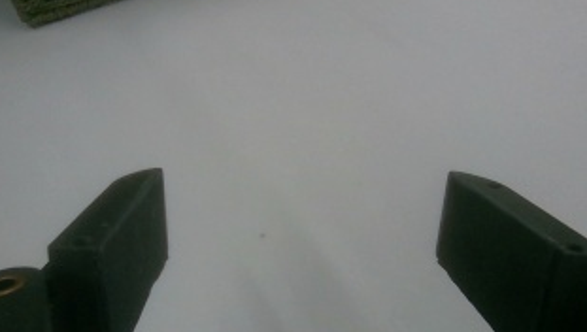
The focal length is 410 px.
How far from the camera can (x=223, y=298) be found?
0.625 ft

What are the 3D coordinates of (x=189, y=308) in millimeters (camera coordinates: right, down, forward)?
(-48, 66, 187)

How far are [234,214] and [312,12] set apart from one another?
204mm

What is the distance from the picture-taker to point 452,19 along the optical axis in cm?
34.0

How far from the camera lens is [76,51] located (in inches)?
11.97

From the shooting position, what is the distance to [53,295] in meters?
0.065

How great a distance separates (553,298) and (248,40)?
28.4 cm

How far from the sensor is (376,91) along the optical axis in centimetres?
28.3

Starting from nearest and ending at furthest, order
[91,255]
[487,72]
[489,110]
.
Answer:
[91,255] < [489,110] < [487,72]

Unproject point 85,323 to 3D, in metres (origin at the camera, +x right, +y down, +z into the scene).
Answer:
(-0.035, 0.026, 0.066)

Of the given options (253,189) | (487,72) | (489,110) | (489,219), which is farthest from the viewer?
(487,72)

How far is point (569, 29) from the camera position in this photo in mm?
334

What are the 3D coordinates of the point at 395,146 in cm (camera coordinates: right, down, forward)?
(6.1, -1.2, 25.3)

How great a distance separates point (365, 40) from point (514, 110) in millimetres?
116

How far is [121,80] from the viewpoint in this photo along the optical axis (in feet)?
0.934

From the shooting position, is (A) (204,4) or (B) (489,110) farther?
(A) (204,4)

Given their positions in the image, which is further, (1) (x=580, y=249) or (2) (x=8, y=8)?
(2) (x=8, y=8)

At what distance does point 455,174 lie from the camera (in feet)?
0.323

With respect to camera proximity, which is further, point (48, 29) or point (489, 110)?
point (48, 29)

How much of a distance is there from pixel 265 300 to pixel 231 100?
13.9 centimetres

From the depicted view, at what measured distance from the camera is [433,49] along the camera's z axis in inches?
12.38

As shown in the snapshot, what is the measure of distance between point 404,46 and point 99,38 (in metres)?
0.238

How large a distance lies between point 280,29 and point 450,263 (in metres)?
0.268
